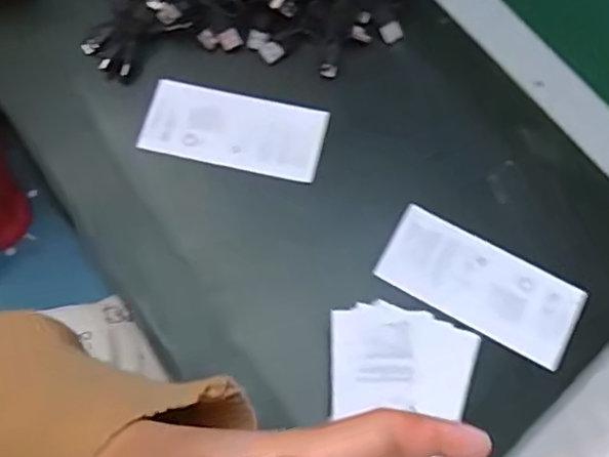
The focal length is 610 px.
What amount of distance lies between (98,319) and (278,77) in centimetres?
26.4

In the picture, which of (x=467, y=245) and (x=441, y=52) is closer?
(x=467, y=245)

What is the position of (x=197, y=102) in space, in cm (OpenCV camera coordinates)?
(-7.4, -8.7, 42.4)

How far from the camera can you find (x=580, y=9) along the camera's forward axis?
3.362ft

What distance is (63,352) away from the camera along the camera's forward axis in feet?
1.067

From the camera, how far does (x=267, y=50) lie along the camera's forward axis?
1.418 feet

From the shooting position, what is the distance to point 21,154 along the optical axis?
1.114m

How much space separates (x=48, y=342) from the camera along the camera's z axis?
1.070 ft

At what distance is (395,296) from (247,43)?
207mm

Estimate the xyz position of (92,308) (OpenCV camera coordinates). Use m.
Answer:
(-0.187, 0.071, 0.542)

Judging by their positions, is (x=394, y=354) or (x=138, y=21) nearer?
(x=394, y=354)

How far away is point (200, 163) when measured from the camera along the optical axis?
413 millimetres

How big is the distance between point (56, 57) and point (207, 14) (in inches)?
4.39

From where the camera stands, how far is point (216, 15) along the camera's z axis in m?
0.427

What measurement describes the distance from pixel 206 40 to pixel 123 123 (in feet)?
0.277

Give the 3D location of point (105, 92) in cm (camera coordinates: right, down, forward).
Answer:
(-13.9, -9.5, 42.8)

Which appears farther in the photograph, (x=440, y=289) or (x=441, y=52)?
(x=441, y=52)

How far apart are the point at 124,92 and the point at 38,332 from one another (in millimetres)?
182

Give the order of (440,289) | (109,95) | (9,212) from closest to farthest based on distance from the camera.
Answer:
(440,289)
(109,95)
(9,212)

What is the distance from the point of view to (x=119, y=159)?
417mm

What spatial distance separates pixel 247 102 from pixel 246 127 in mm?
19

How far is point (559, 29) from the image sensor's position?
1056 millimetres

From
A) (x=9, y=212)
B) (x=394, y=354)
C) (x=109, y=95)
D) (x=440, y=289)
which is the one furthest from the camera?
(x=9, y=212)
